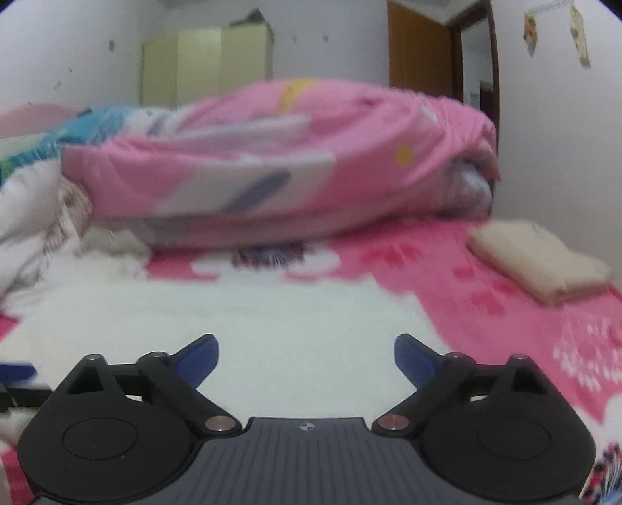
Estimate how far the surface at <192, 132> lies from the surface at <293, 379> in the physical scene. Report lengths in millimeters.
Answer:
Approximately 452 mm
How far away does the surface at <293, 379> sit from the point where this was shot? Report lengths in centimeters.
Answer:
Approximately 21.7 cm
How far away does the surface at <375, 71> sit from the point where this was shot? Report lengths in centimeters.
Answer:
Approximately 214.6 cm
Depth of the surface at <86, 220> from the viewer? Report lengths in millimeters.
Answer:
Approximately 467 mm
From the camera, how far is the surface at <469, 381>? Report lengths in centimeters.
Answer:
Approximately 7.1 cm
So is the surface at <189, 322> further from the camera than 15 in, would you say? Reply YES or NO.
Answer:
NO
